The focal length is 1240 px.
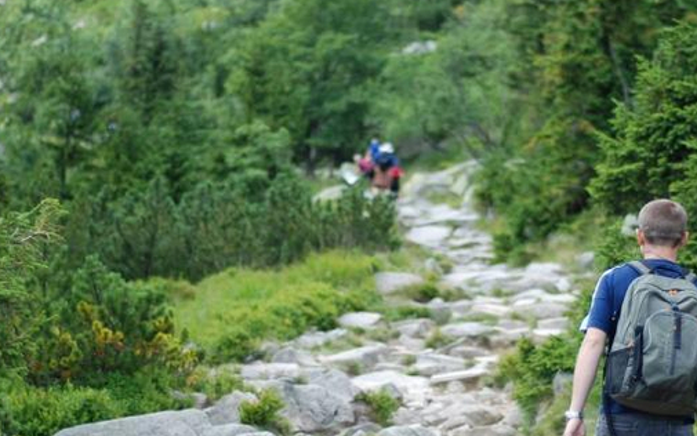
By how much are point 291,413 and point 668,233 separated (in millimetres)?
6617

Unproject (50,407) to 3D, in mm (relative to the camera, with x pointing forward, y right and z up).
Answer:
(10509, -2490, -1590)

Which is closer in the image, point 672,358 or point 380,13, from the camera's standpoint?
point 672,358

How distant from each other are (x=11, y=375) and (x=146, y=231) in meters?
12.3

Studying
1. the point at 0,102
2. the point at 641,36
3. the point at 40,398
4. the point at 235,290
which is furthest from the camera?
the point at 0,102

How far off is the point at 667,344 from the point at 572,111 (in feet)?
53.5

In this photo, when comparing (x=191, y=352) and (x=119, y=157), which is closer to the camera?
(x=191, y=352)

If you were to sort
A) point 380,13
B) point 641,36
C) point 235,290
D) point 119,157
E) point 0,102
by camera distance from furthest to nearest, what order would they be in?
1. point 380,13
2. point 0,102
3. point 119,157
4. point 641,36
5. point 235,290

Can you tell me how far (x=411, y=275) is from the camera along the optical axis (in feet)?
63.0

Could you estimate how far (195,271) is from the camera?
65.1 ft

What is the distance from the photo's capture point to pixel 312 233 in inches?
813

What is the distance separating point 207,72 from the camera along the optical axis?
43214 mm

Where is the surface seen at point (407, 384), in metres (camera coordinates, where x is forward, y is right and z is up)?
(13.62, 0.65, -1.83)

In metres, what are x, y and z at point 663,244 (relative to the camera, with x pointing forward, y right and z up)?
(5.79, 1.48, -0.13)

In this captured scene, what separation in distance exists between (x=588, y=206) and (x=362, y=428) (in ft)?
33.5

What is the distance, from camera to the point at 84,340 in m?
11.5

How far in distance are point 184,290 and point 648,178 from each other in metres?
7.84

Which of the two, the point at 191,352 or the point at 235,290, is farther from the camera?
the point at 235,290

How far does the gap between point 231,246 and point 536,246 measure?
5299 millimetres

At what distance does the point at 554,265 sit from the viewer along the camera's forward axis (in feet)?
64.9

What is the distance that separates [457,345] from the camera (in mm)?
15317

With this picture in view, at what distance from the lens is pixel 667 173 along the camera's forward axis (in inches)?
520

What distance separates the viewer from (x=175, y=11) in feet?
168
